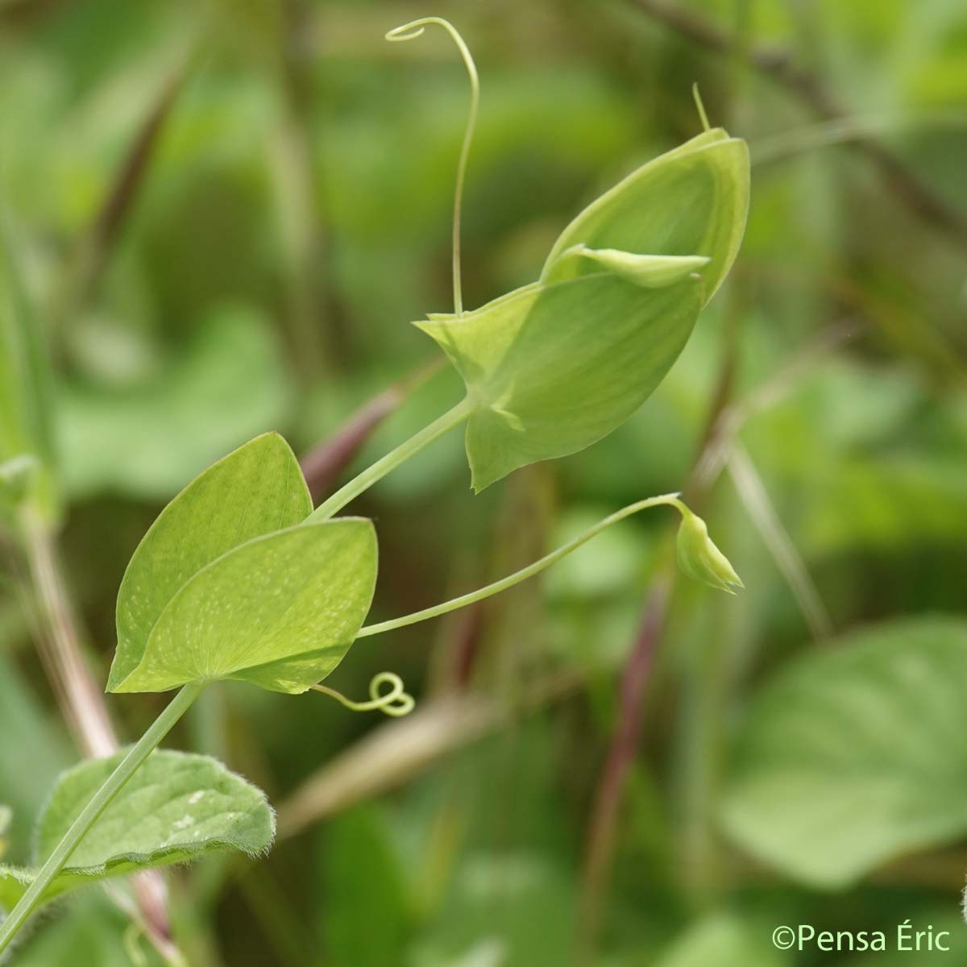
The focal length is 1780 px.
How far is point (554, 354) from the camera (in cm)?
15.0
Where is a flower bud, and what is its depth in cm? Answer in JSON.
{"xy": [703, 555], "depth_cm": 15.1}
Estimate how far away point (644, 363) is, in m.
0.149
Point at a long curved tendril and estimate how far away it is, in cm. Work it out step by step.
Position in the image: (467, 135)
Endpoints: (438, 16), (461, 313)
Span in the image = sqrt((461 - 438)^2 + (313 - 16)^2) = 298 px
Physical span: about 2.7 cm
Distance = focal length * physical span / span in the image = 1780 * 2.7 / 298 = 16.1 cm
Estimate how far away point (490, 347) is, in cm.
15.1
